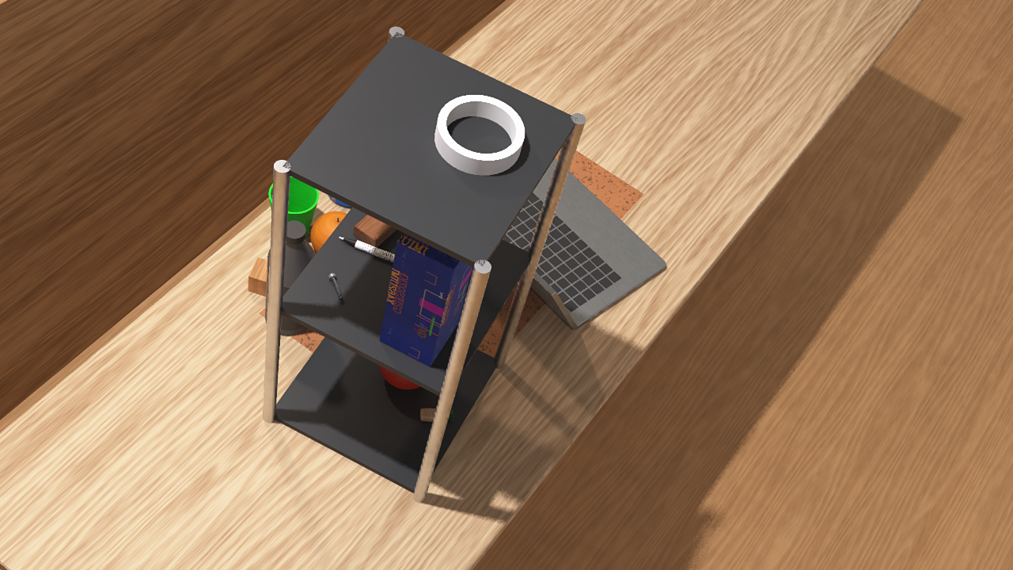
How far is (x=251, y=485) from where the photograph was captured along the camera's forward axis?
1618mm

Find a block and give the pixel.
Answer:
[373, 231]

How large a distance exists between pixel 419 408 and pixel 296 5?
94.7cm

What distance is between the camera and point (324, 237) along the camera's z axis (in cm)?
180.2

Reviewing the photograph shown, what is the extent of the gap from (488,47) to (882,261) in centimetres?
121.1

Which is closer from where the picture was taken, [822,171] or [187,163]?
[187,163]

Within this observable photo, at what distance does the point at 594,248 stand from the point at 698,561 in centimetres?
74.9

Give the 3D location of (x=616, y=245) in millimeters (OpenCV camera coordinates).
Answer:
(175, -62, 1954)

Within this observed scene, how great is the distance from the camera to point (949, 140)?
10.450 ft

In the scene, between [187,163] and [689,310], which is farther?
[689,310]

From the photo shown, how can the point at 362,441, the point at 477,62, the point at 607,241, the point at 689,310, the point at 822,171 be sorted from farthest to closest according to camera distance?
the point at 822,171 → the point at 689,310 → the point at 477,62 → the point at 607,241 → the point at 362,441

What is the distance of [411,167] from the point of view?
130.0 cm

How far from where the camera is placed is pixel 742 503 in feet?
8.02

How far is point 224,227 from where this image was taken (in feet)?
8.47

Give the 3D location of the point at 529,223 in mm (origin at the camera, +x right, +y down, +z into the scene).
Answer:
(37, -97, 1947)

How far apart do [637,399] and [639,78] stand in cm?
69.2

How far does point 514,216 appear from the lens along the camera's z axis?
1286mm

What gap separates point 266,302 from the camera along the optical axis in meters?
1.73
